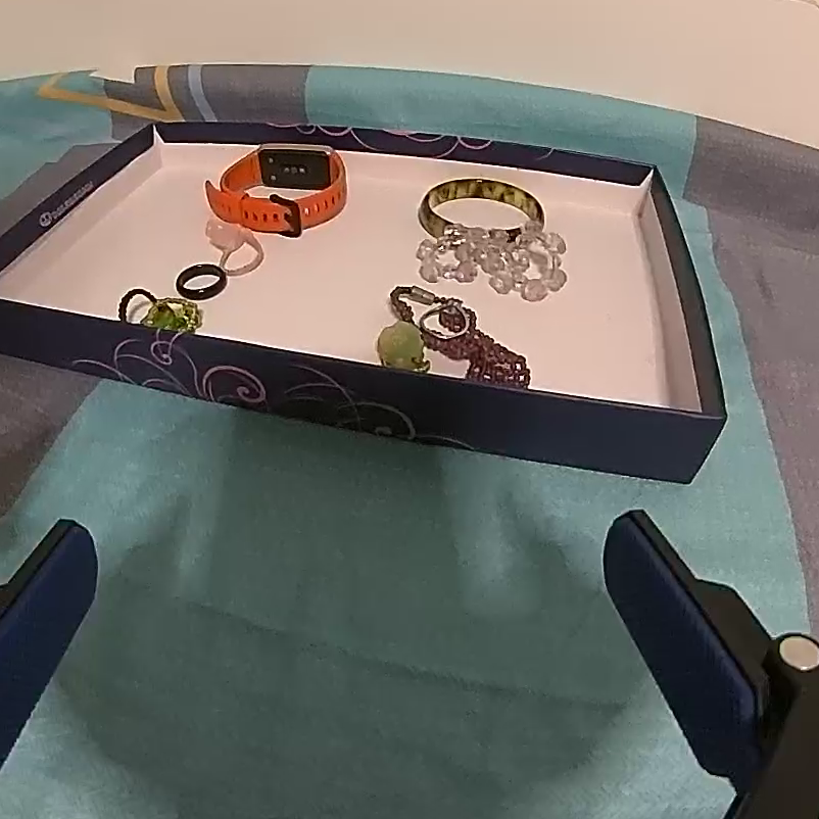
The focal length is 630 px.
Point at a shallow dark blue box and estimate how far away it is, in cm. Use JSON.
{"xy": [663, 443], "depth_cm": 17.1}
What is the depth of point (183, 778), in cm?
11.9
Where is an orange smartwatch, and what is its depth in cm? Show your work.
Position in the image: (311, 171)
Edges: (205, 189), (346, 192)
Size in pixels = √((346 − 205)² + (192 − 189)²) = 141 px
True size ≈ 7.2 cm
Distance = focal length × true size / size in pixels = 630 × 7.2 / 141 = 32.2 cm
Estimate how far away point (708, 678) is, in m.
0.07
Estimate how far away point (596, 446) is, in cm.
18.0
